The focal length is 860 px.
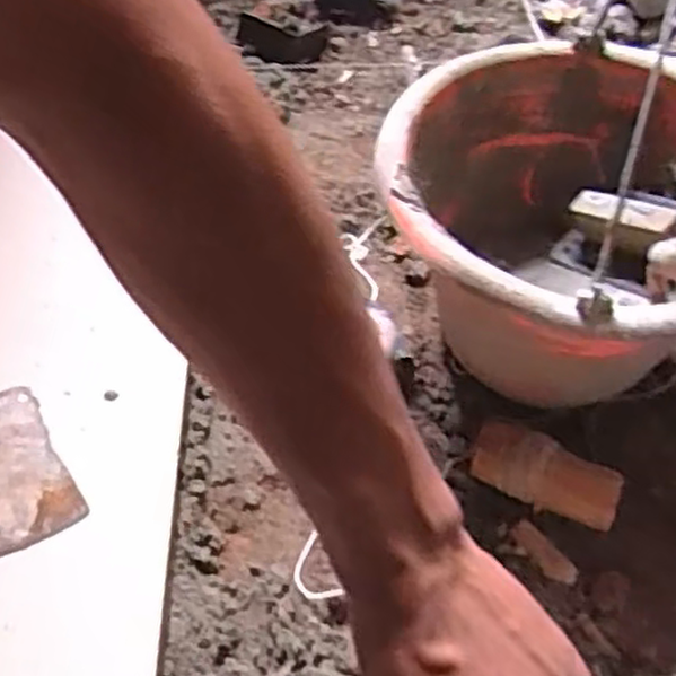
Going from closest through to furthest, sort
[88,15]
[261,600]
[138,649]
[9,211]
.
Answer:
[88,15] → [138,649] → [261,600] → [9,211]

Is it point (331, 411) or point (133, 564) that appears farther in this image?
point (133, 564)

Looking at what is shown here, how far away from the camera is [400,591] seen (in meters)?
0.339

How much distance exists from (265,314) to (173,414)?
11.65 inches

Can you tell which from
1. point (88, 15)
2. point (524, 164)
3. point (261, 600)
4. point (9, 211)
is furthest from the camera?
point (524, 164)

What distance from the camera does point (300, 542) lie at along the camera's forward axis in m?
0.551

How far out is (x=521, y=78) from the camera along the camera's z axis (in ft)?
1.909

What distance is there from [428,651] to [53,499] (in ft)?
0.902

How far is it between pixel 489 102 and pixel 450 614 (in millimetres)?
382

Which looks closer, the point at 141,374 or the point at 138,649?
the point at 138,649

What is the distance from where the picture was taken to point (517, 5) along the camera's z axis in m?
0.892

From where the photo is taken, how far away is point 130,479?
538 mm

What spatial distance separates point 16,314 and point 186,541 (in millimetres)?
210

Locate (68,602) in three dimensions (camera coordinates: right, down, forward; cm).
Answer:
(-15.2, 14.8, 49.3)

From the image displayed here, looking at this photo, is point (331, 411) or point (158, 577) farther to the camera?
point (158, 577)

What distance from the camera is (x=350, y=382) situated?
304mm

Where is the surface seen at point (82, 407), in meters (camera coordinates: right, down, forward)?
(-0.168, 0.046, 0.566)

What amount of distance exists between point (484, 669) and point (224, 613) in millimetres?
222

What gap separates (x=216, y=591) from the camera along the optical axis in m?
0.526

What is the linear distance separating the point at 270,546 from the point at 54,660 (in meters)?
0.141

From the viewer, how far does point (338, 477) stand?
33.0 cm

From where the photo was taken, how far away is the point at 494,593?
1.175ft

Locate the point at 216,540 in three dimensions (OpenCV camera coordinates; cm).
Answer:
(-7.6, 12.5, 54.2)
